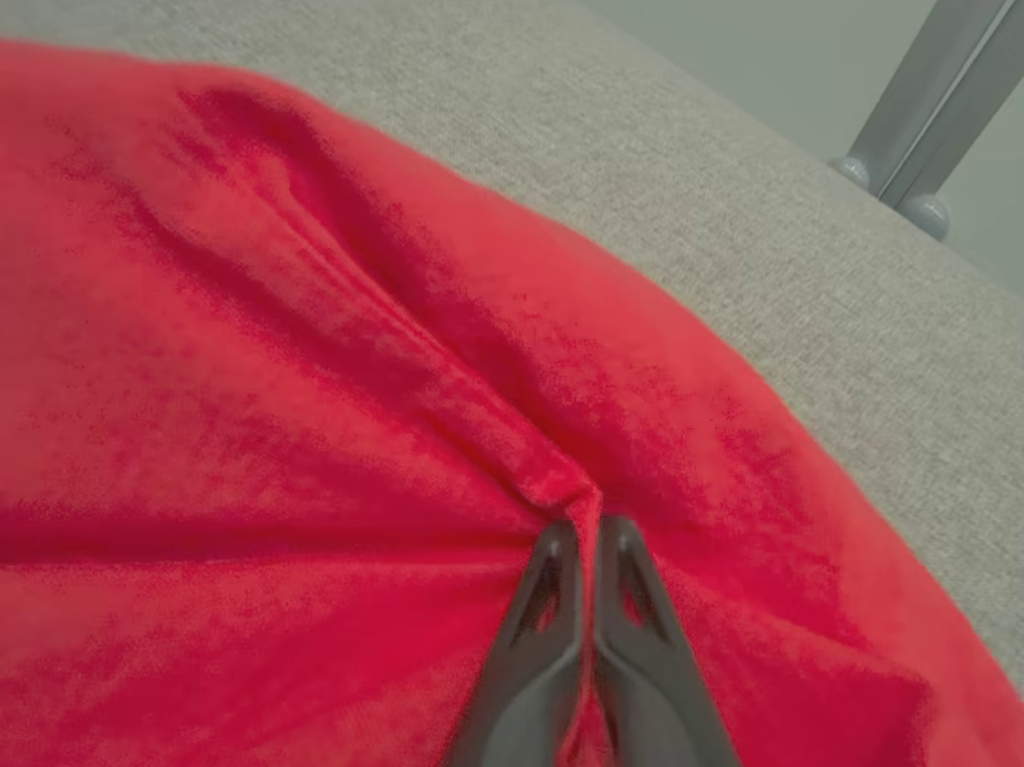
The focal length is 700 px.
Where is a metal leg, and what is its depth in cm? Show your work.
Pixel: (952, 91)
Edge pixels: (910, 45), (1004, 100)
Size in the image = sqrt((1004 - 910)**2 + (100 - 45)**2) = 109 px
Physical size ~ 7.2 cm
Depth = focal length * physical size / size in the image = 700 * 7.2 / 109 = 46.2 cm
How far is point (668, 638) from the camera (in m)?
0.081
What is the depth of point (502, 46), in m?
0.229
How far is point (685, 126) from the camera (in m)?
0.236
